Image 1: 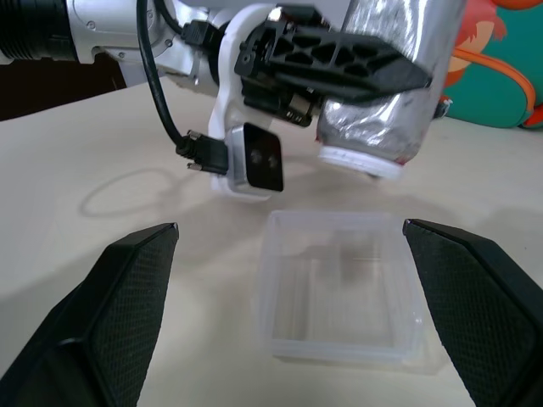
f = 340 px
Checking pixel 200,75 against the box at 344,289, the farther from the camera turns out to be the box at 344,289.
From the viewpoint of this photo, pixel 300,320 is 10 inches away.
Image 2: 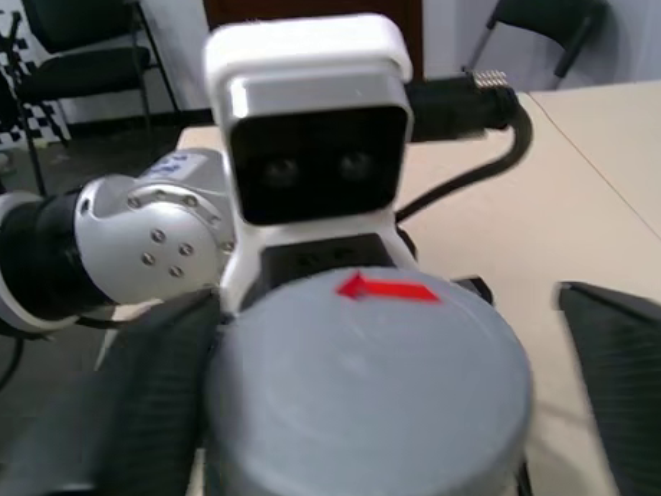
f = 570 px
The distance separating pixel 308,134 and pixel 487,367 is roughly 3 inches.
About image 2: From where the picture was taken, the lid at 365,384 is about 3 inches away.
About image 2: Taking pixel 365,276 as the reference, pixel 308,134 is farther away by 1 inch.
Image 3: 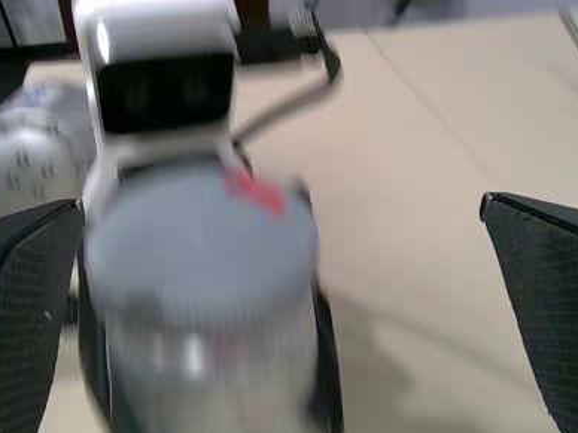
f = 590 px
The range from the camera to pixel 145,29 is 6 inches.
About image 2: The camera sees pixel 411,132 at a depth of 6 inches.
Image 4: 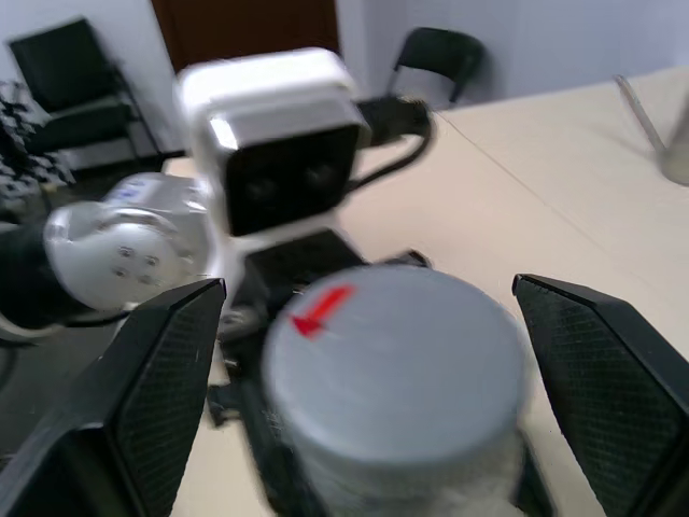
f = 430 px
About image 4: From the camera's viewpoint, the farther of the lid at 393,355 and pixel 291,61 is pixel 291,61.
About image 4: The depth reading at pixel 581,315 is 3 inches.
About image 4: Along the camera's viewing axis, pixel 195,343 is 3 inches out.
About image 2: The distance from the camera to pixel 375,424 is 3 inches.
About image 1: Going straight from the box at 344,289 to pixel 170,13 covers 9 inches.
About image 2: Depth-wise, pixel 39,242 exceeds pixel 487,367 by 6 inches.
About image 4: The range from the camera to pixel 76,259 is 8 inches.
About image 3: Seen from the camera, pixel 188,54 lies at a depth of 6 inches.
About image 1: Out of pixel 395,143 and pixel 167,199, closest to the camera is pixel 395,143.
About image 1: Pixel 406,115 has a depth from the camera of 6 inches.
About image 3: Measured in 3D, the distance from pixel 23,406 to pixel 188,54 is 4 inches.
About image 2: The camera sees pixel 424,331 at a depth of 3 inches.
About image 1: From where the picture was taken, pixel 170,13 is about 8 inches away.
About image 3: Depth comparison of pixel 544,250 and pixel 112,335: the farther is pixel 112,335.
